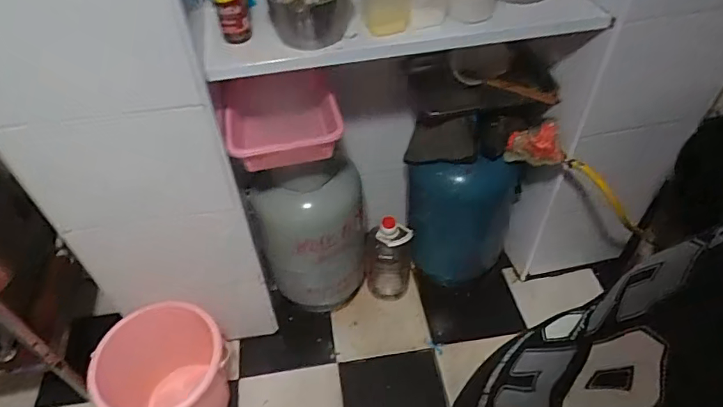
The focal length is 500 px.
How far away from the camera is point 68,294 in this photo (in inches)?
53.91

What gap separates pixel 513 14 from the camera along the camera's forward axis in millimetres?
1059

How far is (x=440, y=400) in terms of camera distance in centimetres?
140.1

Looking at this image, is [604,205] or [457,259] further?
[457,259]

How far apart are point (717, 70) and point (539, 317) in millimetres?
899

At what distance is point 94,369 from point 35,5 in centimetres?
113.0

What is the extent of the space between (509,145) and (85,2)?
3.207 ft

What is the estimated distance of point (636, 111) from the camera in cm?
122.9

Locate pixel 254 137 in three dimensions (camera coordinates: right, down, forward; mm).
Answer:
(-273, -166, 1247)

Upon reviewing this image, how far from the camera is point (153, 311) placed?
4.724ft

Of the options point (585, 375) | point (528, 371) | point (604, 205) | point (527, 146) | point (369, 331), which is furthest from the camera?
point (369, 331)

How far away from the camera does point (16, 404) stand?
1430mm

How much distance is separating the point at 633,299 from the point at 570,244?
4.705 ft

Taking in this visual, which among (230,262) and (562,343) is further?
(230,262)

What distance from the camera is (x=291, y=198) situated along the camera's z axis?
1.24 m

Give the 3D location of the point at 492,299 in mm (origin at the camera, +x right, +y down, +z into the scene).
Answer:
(445, 325, 1700)

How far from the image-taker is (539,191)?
1.51m

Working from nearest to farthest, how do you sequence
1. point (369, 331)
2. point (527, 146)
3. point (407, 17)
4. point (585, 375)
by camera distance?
point (585, 375) < point (407, 17) < point (527, 146) < point (369, 331)

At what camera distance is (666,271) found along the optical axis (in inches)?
12.09

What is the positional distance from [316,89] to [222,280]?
0.62 meters

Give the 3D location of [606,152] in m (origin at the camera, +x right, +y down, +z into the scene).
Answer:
(0.630, -0.131, 1.293)

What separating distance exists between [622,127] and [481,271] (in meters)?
0.62

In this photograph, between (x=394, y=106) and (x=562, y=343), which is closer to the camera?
(x=562, y=343)
